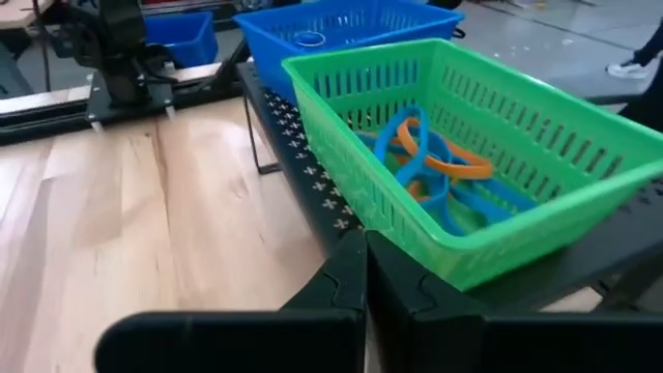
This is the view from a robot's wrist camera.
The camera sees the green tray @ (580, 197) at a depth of 0.118 m.
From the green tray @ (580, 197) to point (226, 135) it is 0.458 m.
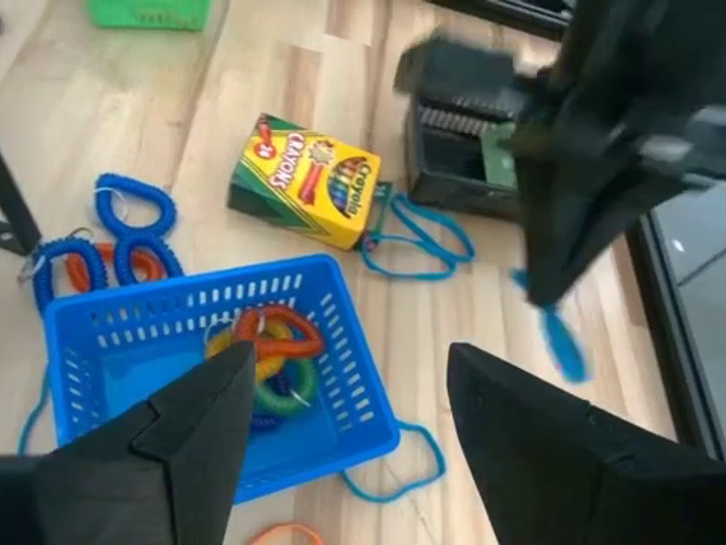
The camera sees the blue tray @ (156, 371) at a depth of 0.274 m.
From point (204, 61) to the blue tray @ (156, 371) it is 0.268 m.
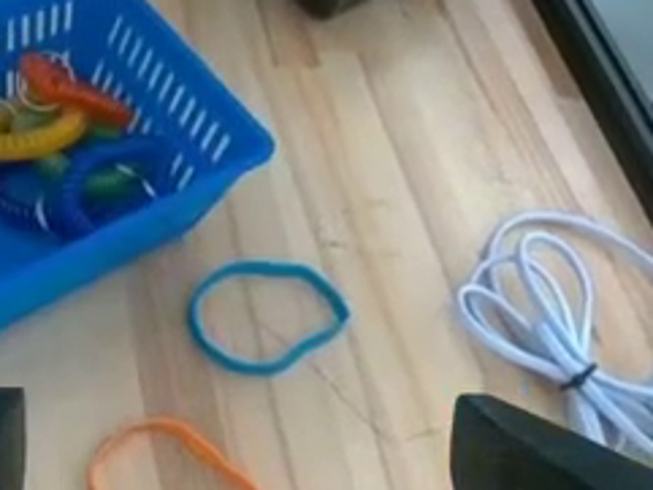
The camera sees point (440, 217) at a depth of 0.423 m.
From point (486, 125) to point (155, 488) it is 0.267 m.
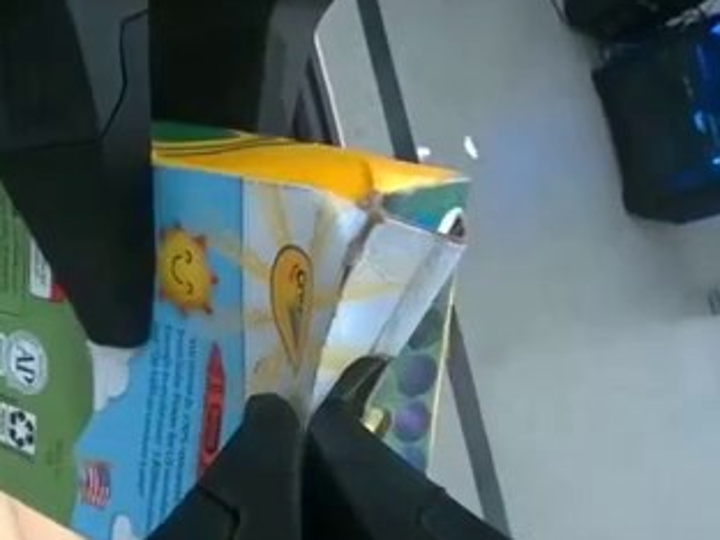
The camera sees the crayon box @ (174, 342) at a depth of 0.114 m.
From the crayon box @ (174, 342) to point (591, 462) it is 2.007 m.
